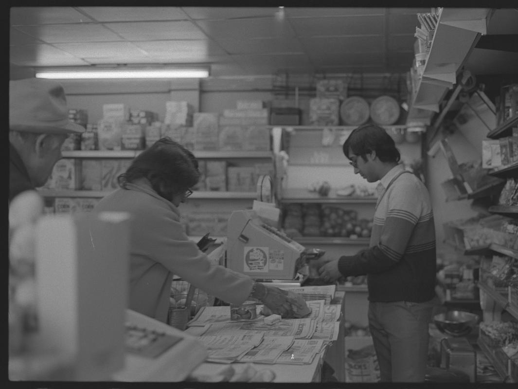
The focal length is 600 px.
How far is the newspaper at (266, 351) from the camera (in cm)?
225.8
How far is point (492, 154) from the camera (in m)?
4.617
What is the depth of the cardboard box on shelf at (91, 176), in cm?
693.8
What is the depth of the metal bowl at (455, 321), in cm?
526.2
